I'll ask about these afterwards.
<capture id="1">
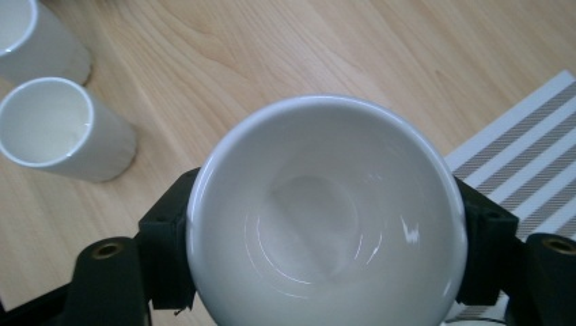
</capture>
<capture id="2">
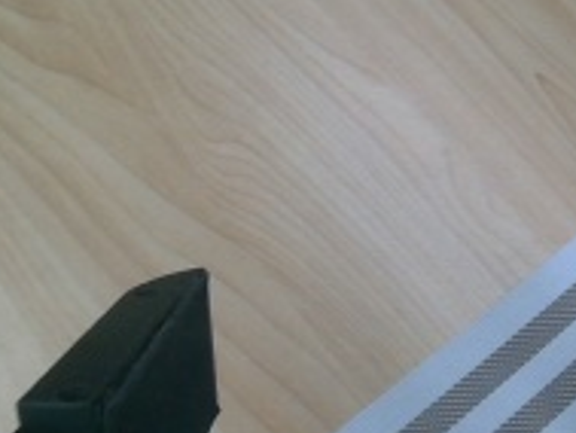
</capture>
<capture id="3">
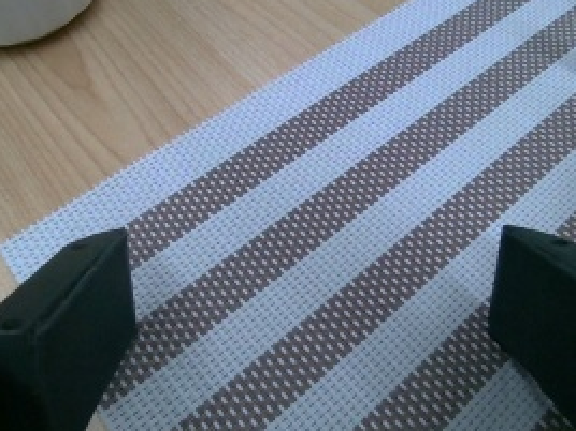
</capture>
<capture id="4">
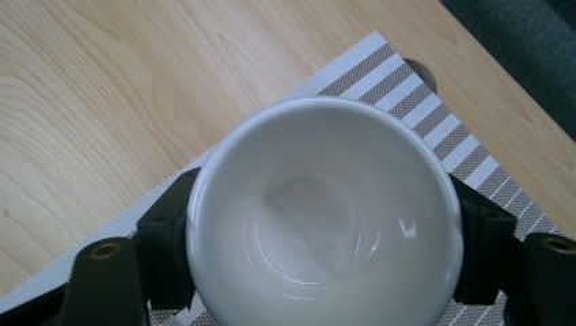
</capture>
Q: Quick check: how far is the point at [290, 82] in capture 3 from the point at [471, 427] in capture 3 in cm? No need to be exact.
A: 10 cm
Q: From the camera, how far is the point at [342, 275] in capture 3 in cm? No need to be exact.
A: 11 cm
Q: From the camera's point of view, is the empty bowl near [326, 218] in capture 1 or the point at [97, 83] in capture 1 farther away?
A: the point at [97, 83] in capture 1
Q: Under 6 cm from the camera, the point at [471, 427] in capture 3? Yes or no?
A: no
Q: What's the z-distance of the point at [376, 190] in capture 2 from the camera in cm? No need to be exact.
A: 28 cm
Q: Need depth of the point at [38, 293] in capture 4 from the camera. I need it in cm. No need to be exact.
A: 18 cm
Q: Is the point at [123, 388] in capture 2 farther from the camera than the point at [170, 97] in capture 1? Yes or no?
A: no
